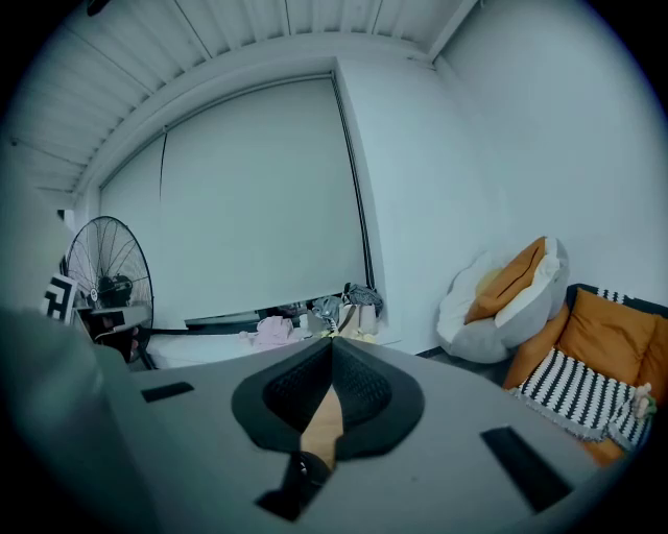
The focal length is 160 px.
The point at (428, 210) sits 853 mm from the camera.
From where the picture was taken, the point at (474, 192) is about 852 mm away.
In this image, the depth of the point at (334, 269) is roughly 1125 mm.
